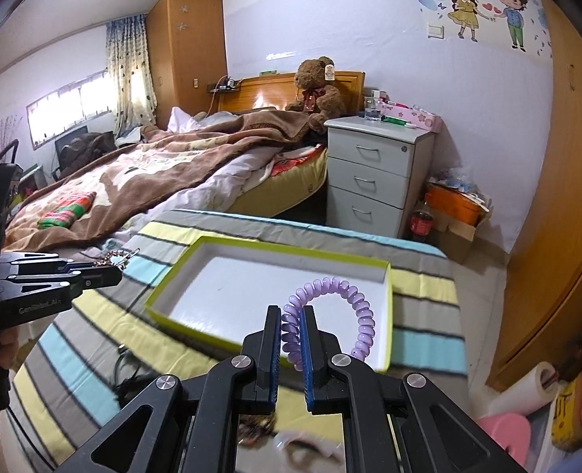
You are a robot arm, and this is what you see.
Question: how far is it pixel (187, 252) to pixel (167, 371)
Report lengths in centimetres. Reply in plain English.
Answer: About 17 centimeters apart.

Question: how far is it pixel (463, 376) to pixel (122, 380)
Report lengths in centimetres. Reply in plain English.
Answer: About 38 centimeters apart.

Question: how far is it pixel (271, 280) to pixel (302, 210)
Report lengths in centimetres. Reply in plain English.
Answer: About 103 centimeters apart.

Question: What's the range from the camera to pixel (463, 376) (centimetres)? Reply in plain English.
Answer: Around 18 centimeters.

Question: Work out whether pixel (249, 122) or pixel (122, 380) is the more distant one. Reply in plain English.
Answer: I'd go with pixel (249, 122).

